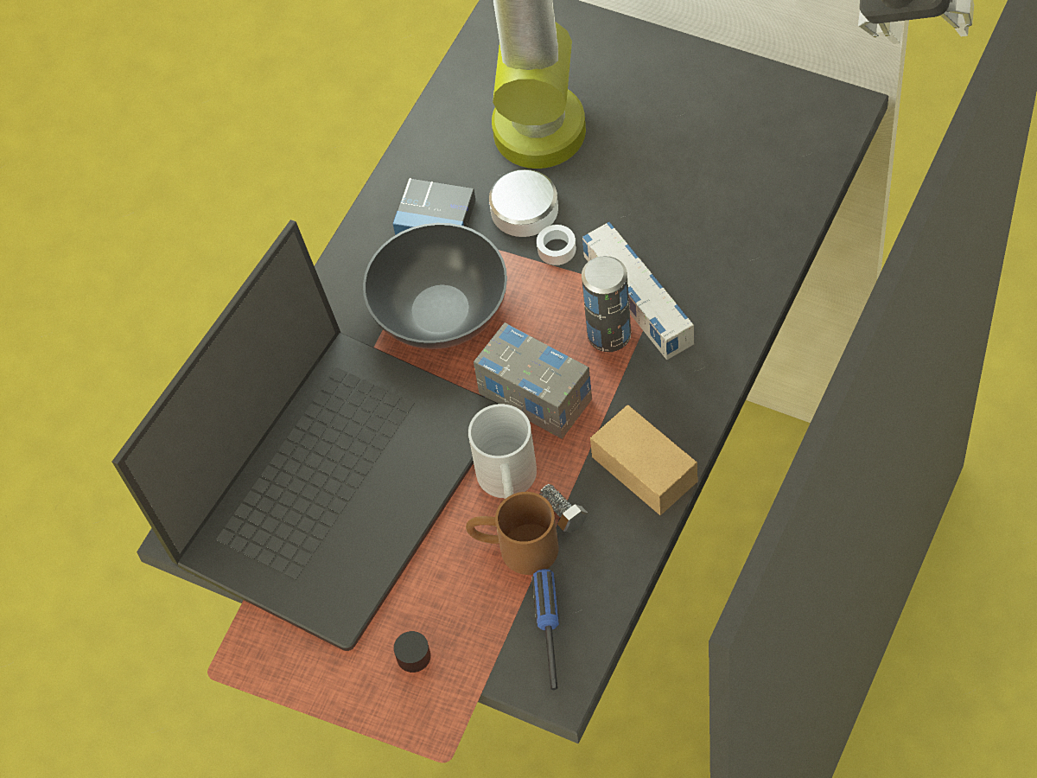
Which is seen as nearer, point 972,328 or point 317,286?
point 317,286

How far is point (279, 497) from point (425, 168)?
0.505 m

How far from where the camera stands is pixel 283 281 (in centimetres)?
245.6

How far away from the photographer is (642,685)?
329.6 centimetres

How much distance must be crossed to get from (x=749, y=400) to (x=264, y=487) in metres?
1.245

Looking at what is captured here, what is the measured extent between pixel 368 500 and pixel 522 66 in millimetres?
562

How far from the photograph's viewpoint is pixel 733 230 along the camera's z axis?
2.659 metres

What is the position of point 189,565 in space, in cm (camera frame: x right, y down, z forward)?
(-37.7, 20.3, 245.9)

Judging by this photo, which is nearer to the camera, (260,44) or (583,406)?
(583,406)

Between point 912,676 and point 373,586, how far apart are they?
1156 millimetres

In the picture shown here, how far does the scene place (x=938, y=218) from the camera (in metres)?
2.235

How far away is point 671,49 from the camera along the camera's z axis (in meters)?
2.818

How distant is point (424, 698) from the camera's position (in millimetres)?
2362

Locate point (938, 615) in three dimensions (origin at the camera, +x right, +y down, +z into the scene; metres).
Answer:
(0.649, 0.351, 3.317)

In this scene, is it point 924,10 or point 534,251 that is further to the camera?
point 534,251

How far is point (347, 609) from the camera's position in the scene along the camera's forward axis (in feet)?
7.921

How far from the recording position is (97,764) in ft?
10.825
